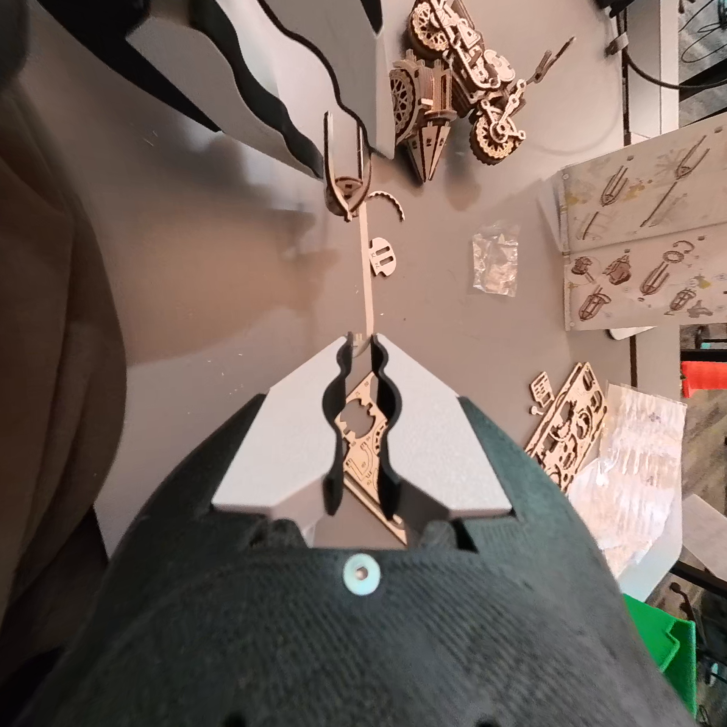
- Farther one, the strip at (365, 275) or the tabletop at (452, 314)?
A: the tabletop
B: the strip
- A
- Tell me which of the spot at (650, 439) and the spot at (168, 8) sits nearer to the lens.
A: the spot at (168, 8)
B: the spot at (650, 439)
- A
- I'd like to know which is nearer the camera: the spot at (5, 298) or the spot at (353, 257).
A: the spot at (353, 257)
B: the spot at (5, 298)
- B
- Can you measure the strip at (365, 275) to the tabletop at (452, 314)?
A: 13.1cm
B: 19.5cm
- A
